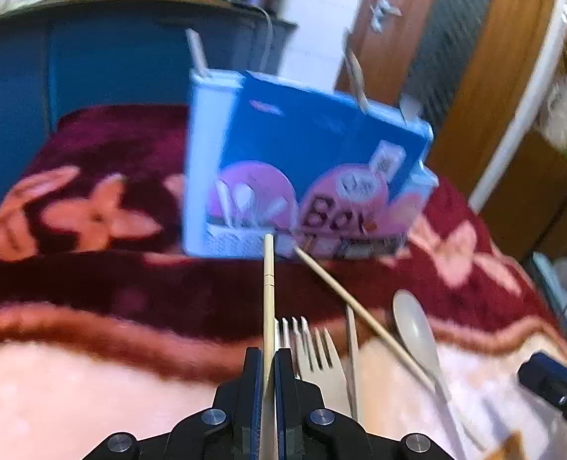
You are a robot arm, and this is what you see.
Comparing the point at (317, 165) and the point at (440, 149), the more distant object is the point at (440, 149).
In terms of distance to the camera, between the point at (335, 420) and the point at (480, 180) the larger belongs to the point at (480, 180).
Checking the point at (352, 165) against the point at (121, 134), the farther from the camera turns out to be the point at (121, 134).
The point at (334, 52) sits 1293 mm from the camera.
